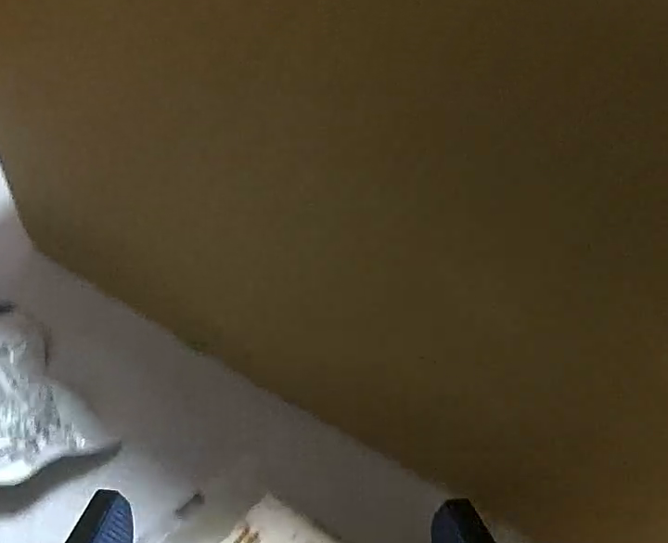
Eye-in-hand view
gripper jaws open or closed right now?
Open, with a wide gap

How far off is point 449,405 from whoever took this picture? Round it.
About 0.11 meters.

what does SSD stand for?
Solid-state drive

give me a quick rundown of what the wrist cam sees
A large plain brown surface, likely cardboard, fills most of the view. Below it is a pale surface with a shiny silvery bag on the left and a cream-colored item with brown marks partly cut off at the bottom. The two gripper fingertips show along the bottom edge.

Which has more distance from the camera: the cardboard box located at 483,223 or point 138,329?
Point 138,329.

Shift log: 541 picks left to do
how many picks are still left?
541 picks

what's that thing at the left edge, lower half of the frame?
A shiny silvery plastic bag or pouch

